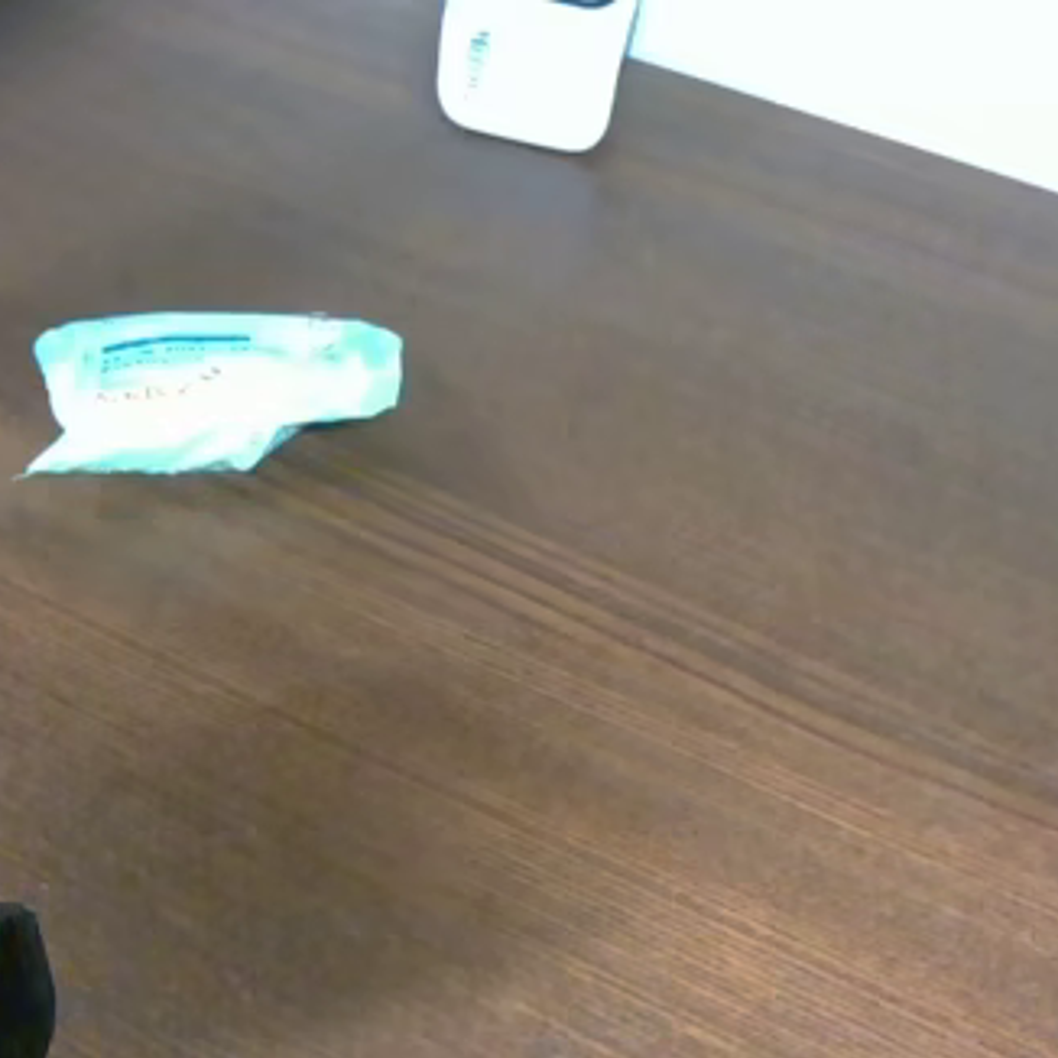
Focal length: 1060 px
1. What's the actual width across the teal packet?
2 inches
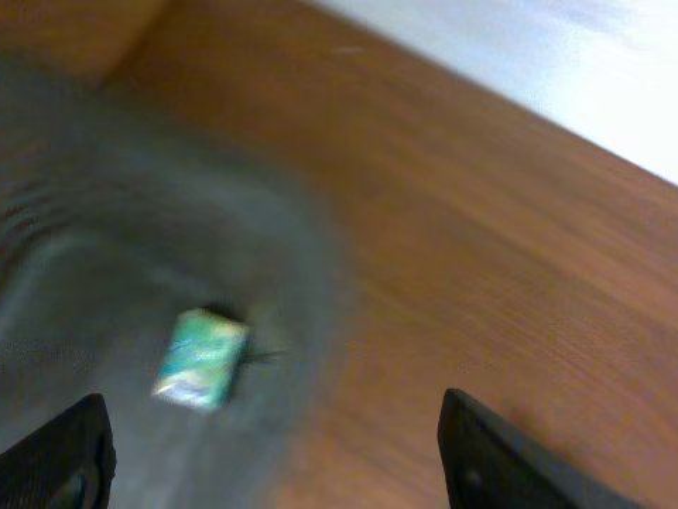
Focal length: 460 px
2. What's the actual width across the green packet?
2 inches
